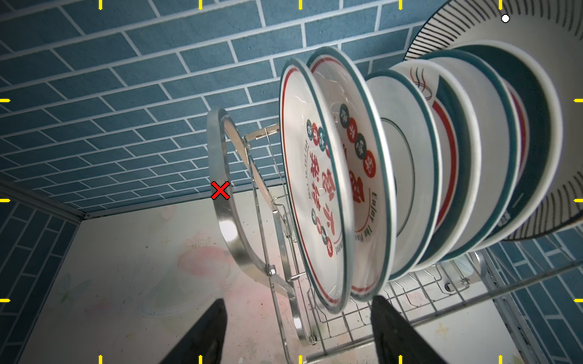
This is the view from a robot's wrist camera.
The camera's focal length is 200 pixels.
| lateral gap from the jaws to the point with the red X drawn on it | left by 5.5 centimeters |
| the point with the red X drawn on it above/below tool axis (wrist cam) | up by 2.0 centimeters |
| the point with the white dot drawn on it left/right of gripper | right |
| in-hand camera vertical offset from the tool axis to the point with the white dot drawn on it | up by 12.7 centimeters |
